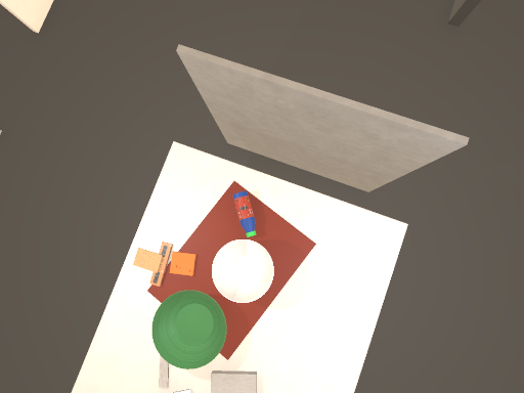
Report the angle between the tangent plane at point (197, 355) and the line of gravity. Around 43°
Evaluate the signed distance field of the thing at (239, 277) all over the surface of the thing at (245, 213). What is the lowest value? Around 18 millimeters
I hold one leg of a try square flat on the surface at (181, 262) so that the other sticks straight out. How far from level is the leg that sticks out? Around 87°
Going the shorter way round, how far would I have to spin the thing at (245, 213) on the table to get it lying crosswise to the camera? Around 74°
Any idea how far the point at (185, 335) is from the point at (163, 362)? Around 105 millimeters
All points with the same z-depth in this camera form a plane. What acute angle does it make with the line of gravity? Around 82°
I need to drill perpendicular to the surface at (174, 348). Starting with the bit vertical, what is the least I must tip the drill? Around 47°
